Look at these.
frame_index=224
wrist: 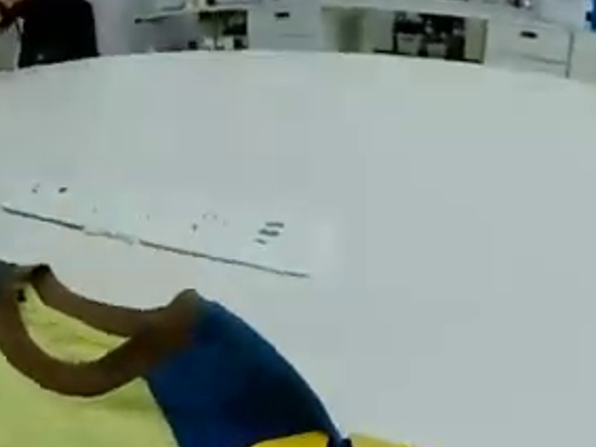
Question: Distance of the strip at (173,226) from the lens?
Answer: Approx. 29.0cm

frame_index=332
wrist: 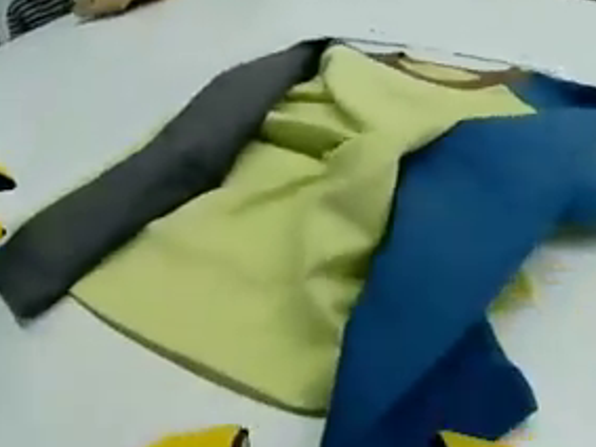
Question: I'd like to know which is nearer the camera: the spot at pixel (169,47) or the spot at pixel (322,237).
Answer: The spot at pixel (322,237)

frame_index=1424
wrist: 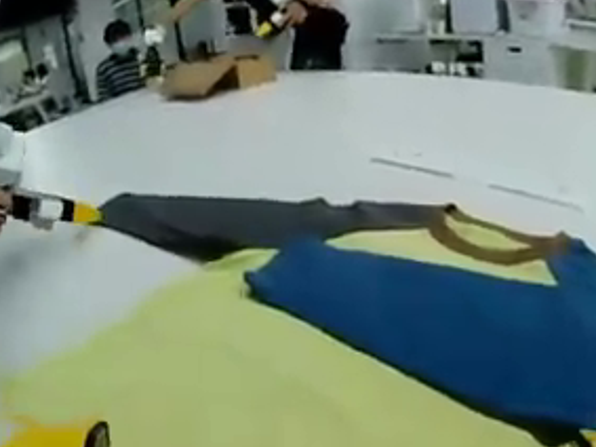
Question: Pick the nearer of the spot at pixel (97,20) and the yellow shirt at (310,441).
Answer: The yellow shirt at (310,441)

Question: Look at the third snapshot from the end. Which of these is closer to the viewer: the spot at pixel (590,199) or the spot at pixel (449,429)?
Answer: The spot at pixel (449,429)

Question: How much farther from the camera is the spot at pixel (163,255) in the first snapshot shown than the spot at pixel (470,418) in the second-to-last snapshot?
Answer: 13.4cm

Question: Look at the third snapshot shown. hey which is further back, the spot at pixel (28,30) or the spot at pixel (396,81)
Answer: The spot at pixel (28,30)

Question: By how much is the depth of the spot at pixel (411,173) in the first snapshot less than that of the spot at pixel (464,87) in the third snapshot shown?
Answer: 62.9cm

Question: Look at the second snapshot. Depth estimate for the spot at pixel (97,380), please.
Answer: Approx. 16.8cm

